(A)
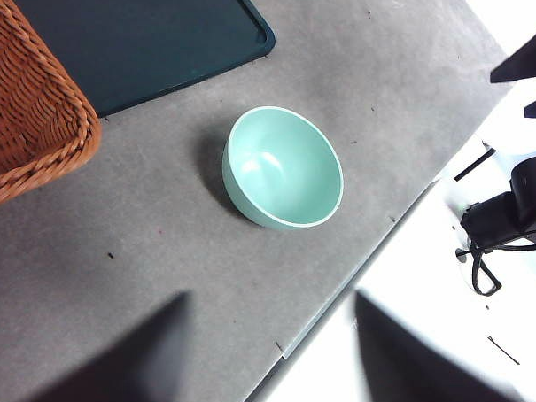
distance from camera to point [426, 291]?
45.9 centimetres
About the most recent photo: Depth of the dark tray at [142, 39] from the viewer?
39.9 centimetres
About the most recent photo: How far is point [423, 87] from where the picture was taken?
63.0 centimetres
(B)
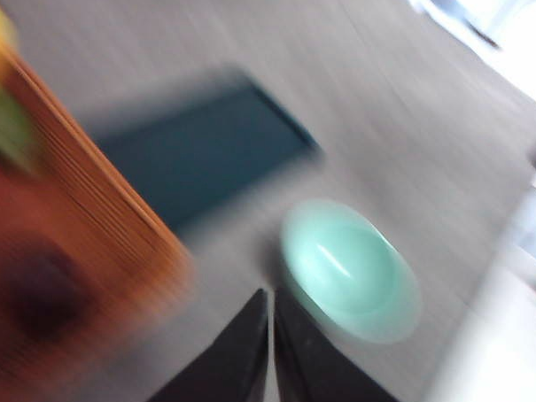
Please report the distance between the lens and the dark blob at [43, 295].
29.9 centimetres
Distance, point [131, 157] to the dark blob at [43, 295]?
19.7 centimetres
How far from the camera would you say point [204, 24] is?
65.6 centimetres
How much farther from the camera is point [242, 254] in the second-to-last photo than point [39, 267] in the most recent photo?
6.7 centimetres
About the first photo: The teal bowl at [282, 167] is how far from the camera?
42.0 centimetres
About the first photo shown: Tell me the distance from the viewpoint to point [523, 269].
57.2 centimetres
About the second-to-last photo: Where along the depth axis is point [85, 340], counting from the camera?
28.1 centimetres
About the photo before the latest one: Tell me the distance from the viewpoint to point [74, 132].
27.4 centimetres
